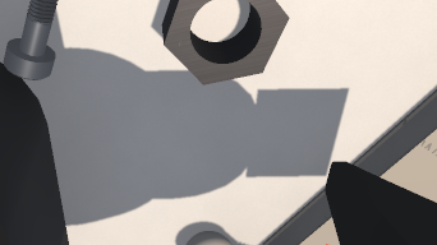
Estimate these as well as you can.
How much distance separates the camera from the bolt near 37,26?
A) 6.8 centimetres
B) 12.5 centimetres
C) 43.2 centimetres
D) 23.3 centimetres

B)

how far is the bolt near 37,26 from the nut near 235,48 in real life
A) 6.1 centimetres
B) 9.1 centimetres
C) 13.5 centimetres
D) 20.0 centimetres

A)

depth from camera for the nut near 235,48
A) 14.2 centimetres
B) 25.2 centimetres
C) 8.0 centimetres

A)

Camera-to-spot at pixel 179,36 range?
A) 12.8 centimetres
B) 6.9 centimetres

A)

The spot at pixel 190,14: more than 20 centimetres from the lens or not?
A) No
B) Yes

A)

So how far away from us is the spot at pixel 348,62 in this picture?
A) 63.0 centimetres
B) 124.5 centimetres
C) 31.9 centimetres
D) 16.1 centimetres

D)

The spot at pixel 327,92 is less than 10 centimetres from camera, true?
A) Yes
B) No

B)

